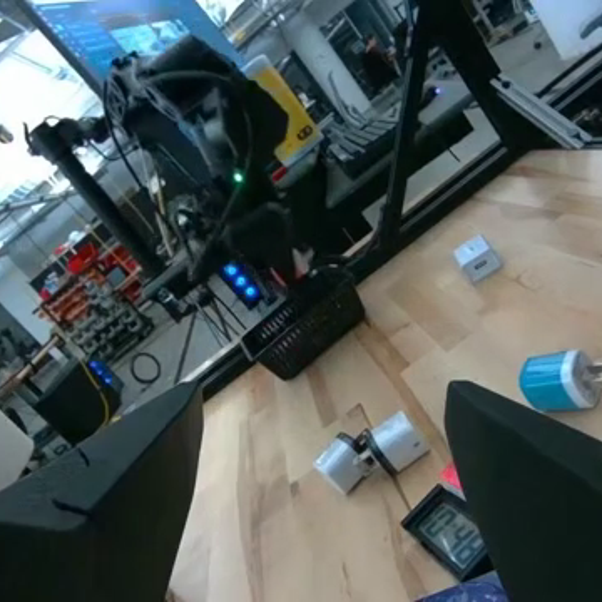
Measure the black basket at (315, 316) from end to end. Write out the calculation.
Physical span ≈ 14.1 cm
Endpoints: (259, 362), (353, 282)
Span in the image = sqrt((353 - 259)^2 + (362 - 282)^2) = 123 px
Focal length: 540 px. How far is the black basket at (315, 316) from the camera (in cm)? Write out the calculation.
Depth = focal length * physical span / span in the image = 540 * 14.1 / 123 = 61.9 cm
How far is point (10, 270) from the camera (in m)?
3.951
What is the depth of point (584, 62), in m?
0.763
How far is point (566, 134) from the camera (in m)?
0.633
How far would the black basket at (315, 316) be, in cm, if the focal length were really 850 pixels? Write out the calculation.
Depth = focal length * physical span / span in the image = 850 * 14.1 / 123 = 97.4 cm
